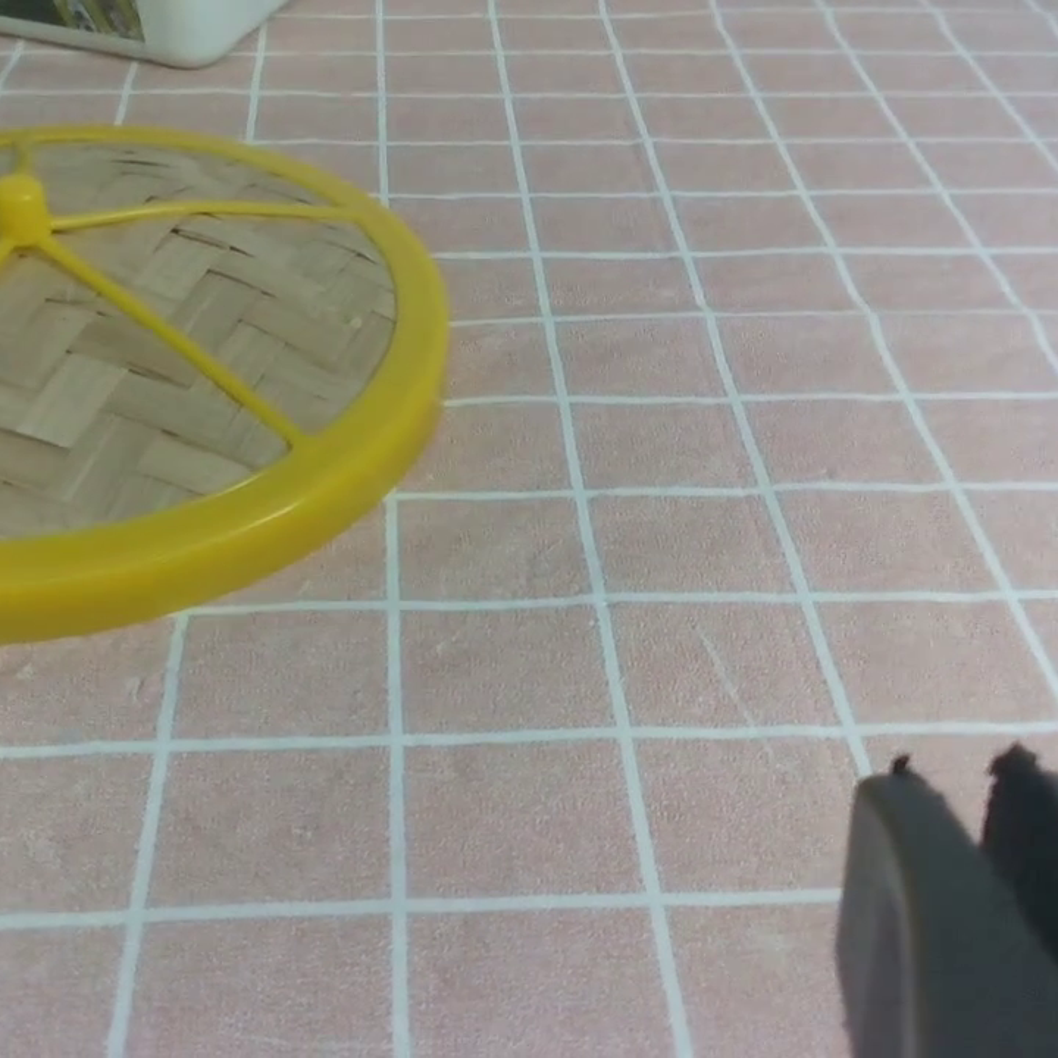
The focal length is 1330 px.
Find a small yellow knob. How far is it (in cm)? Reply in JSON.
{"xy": [16, 196], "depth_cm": 34.3}
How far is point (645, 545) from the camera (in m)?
0.32
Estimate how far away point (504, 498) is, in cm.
33.4
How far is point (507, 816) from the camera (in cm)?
26.3
